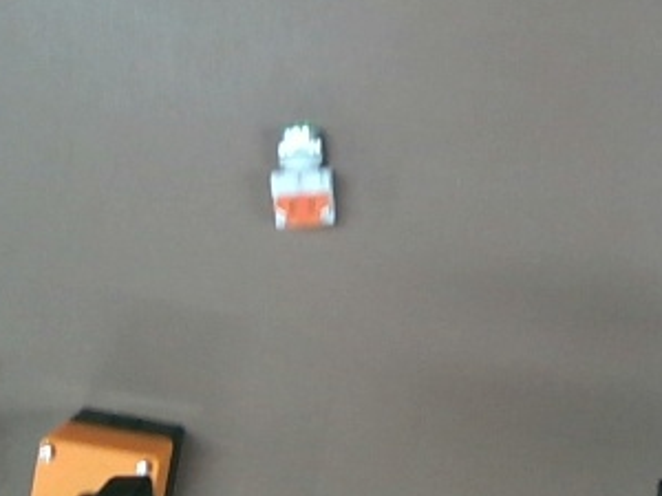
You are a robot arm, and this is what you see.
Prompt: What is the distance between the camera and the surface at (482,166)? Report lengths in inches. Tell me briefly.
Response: Roughly 22.1 in from the viewpoint.

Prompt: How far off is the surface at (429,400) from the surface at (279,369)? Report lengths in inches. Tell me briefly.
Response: Straight line: 4.1 in.

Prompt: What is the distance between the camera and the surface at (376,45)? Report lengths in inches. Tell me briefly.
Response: About 22.0 in.

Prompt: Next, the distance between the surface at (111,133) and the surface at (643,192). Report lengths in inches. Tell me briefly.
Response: About 14.0 in apart.

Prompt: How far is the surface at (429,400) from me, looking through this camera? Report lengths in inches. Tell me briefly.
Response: Somewhere near 23.1 in.

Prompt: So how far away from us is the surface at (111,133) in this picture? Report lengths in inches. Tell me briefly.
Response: The camera is 22.8 in from the surface at (111,133).

